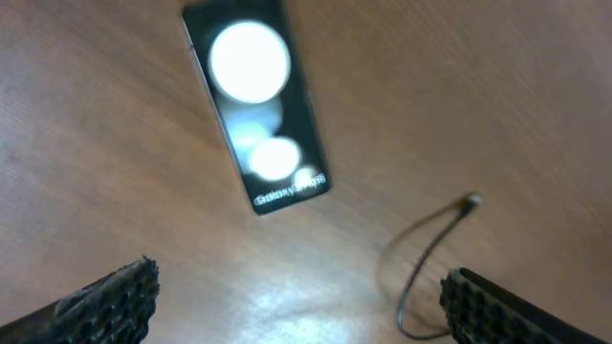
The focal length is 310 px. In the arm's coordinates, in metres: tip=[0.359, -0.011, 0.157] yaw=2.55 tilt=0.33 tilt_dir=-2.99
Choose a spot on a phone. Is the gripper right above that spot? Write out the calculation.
Phone: pixel (239, 29)
Spot straight below the gripper: (255, 169)
Gap right in the image ≈ -0.009 m
Gap up in the image ≈ 0.103 m
Image right, in the arm's axes = (cos(yaw), sin(yaw)) = (cos(2.55), sin(2.55)) = (-0.830, 0.558)
Image up, in the arm's axes = (-sin(yaw), cos(yaw)) = (-0.558, -0.830)
Move = gap right × image right + gap up × image up = -0.009 × (-0.830, 0.558) + 0.103 × (-0.558, -0.830) = (-0.050, -0.091) m
Goal = tip + move = (0.359, -0.011) + (-0.050, -0.091) = (0.309, -0.102) m
Distance to move = √((-0.050)² + (-0.091)²) = 0.104 m
Lined up (within 0.02 m)? 0.104 ≥ 0.02, so no
